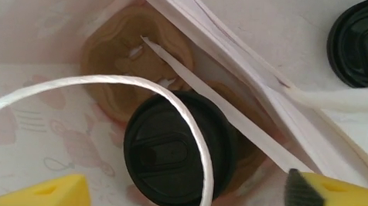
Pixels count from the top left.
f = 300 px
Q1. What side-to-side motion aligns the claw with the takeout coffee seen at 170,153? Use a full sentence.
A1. The side-to-side move that centers the gripper on the takeout coffee seen at 170,153 is 1.1 cm to the left.

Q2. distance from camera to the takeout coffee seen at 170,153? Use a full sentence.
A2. The estimated depth of the takeout coffee seen at 170,153 from the camera is 21.9 cm.

